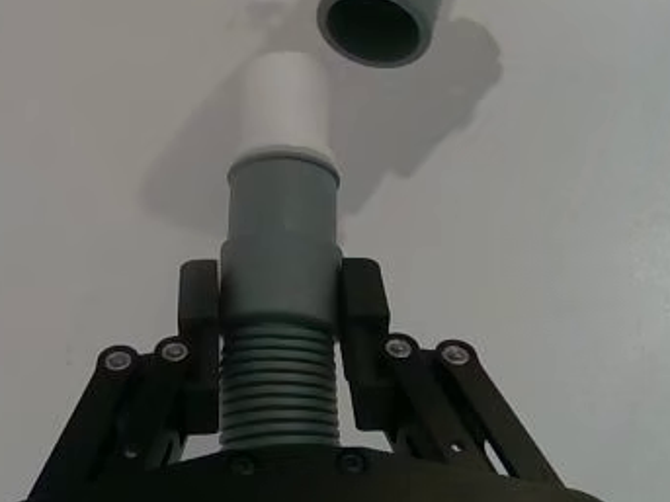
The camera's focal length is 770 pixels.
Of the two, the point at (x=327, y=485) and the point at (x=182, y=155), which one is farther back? the point at (x=182, y=155)
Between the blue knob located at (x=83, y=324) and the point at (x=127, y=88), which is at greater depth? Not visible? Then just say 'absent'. absent
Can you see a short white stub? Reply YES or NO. YES
